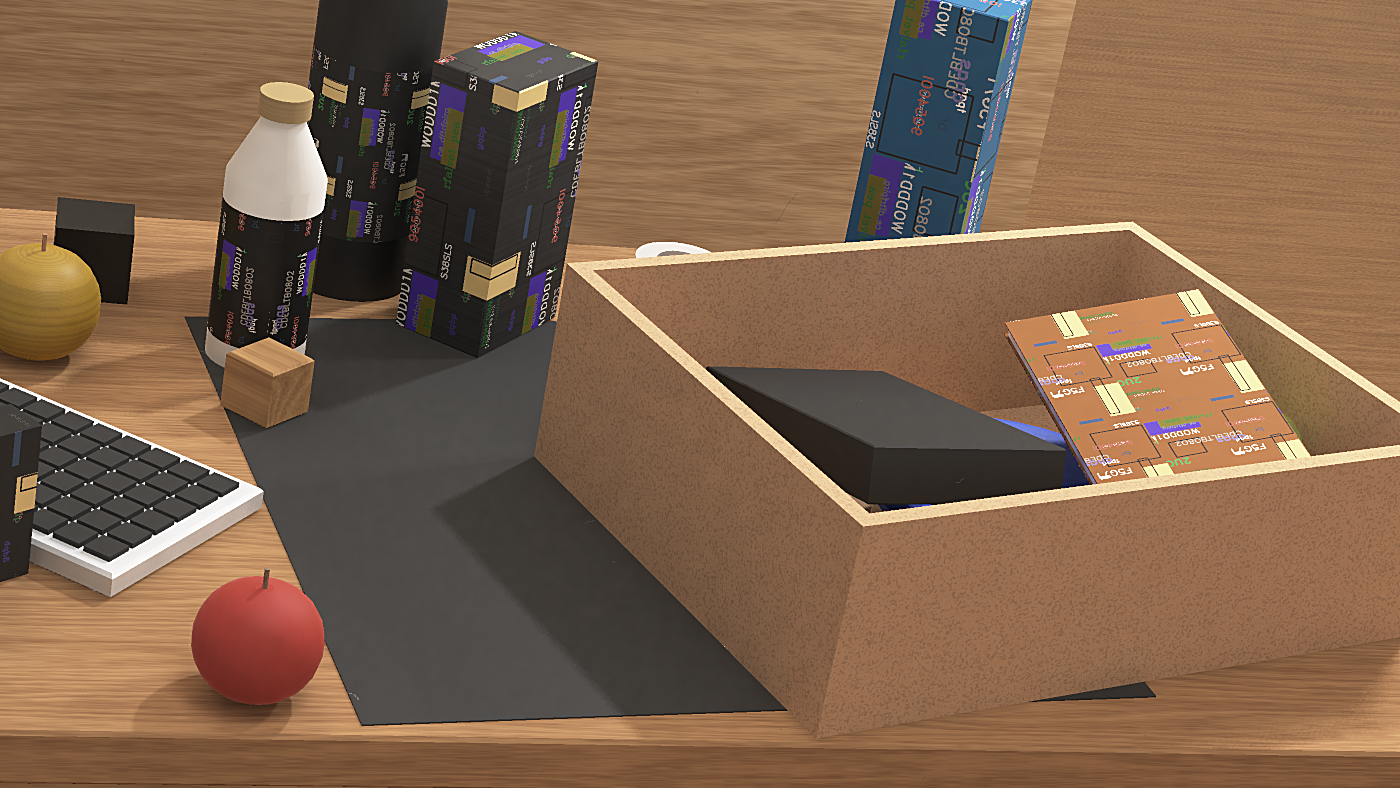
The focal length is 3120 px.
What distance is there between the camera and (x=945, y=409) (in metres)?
1.671

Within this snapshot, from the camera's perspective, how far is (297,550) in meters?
1.617

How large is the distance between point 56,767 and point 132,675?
0.066 metres

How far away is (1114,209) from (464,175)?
10.528 ft

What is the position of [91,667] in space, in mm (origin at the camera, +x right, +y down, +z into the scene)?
(-289, 130, 1484)

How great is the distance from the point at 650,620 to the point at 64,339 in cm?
38.0

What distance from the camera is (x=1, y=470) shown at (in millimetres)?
1507

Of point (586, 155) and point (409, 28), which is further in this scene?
point (586, 155)

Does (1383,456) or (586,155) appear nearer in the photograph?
(1383,456)

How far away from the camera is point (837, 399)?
5.469 feet

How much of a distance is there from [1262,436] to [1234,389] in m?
0.045

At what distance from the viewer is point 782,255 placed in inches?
69.79

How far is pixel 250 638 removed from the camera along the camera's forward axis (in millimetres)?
1446

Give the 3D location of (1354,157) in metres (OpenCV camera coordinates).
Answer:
(1.125, -0.406, 5.363)

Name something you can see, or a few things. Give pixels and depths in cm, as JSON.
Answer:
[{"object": "block", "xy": [99, 241], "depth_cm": 182.6}, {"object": "box", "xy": [495, 191], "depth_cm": 181.9}]

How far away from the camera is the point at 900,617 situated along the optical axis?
1530mm

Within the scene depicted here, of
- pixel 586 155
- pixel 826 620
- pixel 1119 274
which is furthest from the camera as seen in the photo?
pixel 586 155

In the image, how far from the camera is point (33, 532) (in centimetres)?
156.0
